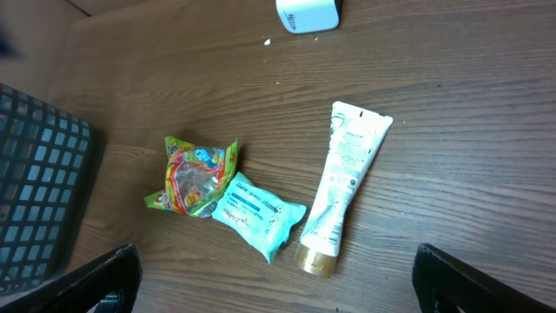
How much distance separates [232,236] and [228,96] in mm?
239

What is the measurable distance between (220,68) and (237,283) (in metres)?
0.370

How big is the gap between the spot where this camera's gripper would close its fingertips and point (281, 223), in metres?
0.275

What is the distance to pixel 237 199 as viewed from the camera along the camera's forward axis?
1.294ft

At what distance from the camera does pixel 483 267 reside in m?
0.283

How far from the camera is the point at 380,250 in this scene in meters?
0.329

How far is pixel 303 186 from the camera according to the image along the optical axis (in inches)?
15.43

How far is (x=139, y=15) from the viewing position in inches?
27.79

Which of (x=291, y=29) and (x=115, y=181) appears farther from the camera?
(x=115, y=181)

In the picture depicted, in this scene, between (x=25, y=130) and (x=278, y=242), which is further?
(x=25, y=130)

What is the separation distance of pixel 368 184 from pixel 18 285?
0.640 m

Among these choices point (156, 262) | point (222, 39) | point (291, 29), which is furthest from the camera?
point (222, 39)

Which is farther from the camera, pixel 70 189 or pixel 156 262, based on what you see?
pixel 70 189

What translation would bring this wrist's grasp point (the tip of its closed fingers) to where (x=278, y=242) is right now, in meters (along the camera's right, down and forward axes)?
(0.004, 0.077, 0.268)

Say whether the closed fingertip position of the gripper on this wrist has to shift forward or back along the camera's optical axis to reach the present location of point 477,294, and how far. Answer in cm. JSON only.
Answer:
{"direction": "back", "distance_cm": 2.9}

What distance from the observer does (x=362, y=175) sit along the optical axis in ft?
1.077

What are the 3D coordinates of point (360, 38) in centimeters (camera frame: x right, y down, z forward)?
(12.5, -16.9, 40.8)

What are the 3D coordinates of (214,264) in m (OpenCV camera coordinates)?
(-0.093, 0.167, 0.427)

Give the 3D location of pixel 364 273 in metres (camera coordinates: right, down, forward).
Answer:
(0.105, 0.140, 0.331)

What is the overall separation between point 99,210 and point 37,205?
0.102 m

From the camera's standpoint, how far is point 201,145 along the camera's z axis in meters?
0.499

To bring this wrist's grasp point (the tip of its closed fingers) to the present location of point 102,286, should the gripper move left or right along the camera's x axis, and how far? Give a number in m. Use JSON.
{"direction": "left", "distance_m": 0.046}

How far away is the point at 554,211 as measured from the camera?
26.9cm

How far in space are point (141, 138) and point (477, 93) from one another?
574 millimetres

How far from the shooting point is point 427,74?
0.353 meters

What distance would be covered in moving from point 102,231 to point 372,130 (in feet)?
1.795

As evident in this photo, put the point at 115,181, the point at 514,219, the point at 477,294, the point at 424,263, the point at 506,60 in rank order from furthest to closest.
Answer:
the point at 115,181 > the point at 506,60 > the point at 514,219 > the point at 424,263 > the point at 477,294
